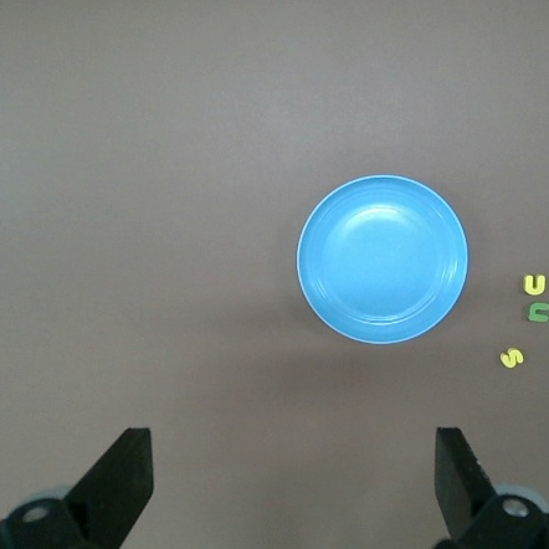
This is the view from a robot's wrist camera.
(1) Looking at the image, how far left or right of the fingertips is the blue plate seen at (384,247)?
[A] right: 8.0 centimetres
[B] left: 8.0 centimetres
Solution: A
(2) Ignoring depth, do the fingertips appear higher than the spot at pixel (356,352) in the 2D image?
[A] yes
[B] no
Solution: B
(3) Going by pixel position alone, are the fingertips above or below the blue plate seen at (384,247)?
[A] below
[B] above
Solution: A
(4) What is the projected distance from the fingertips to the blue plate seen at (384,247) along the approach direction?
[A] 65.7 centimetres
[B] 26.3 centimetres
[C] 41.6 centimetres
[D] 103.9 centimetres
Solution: C
